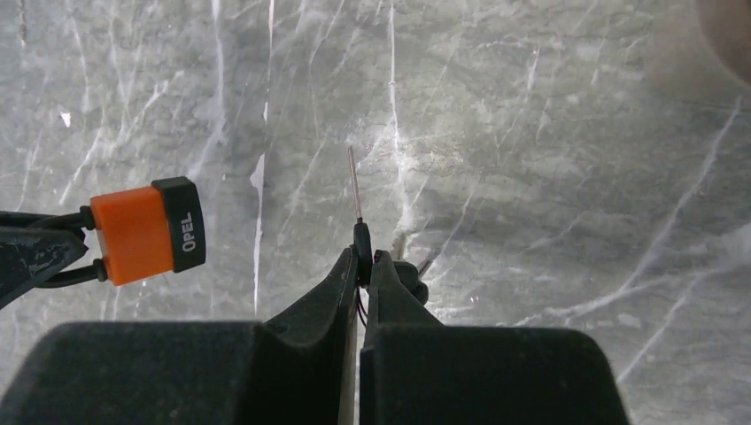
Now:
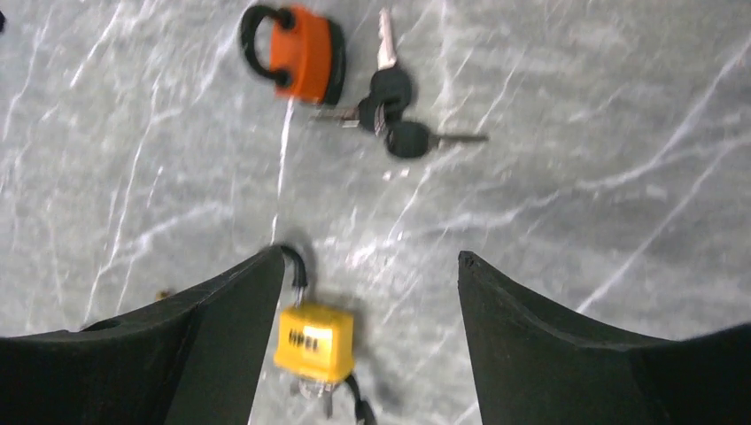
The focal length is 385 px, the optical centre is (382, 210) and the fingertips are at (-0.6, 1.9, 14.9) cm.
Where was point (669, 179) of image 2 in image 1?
[641, 307]
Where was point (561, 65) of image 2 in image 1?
[518, 192]
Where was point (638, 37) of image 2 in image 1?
[592, 166]
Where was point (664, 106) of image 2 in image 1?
[626, 234]
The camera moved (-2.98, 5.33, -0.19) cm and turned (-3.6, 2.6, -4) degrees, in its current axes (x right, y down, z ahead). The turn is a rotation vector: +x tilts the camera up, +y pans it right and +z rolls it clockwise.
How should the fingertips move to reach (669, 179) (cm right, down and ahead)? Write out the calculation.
Same point in image 1: (641, 307)
Lens distortion: small
Corrected for the turn = (641, 307) rotated by (3.6, -2.6, 4) degrees = (607, 296)
Disparity in y = 296 − 179 = 117 px
Pixels from centre = 296 − 210 = 86 px
Depth = (focal length × move down − pixels from centre × move ahead) ÷ disparity = (385 × 5.33 − 86 × (-0.19)) ÷ 117 = (2052.05 − (-16.34)) ÷ 117 = 2068.39 ÷ 117 = 17.7 cm
Right of the camera ≈ 13.4 cm
Down from the camera ≈ -1.5 cm
From the fingertips = (right, down, depth) − fingertips = (13.4, -1.5, 17.7) − (-0.6, 1.9, 14.9) = (14.0, -3.4, 2.8) cm
Between the fingers? no
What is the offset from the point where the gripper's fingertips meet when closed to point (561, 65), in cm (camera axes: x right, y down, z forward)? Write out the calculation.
Same point in image 1: (518, 192)
Lens distortion: small
Corrected for the turn = (518, 192) rotated by (3.6, -2.6, 4) degrees = (501, 177)
Disparity in y = 177 − 65 = 112 px
Pixels from centre = 177 − 210 = -33 px
Depth = (focal length × move down − pixels from centre × move ahead) ÷ disparity = (385 × 5.33 − (-33) × (-0.19)) ÷ 112 = (2052.05 − 6.27) ÷ 112 = 2045.78 ÷ 112 = 18.3 cm
Right of the camera = (x − centre x) × depth ÷ focal length = (561 − 382) × 18.3 ÷ 385 = 8.5 cm
Down from the camera = (y − centre y) × depth ÷ focal length = (65 − 210) × 18.3 ÷ 385 = -6.9 cm
From the fingertips = (right, down, depth) − fingertips = (8.5, -6.9, 18.3) − (-0.6, 1.9, 14.9) = (9.1, -8.8, 3.4) cm
Between the fingers? no
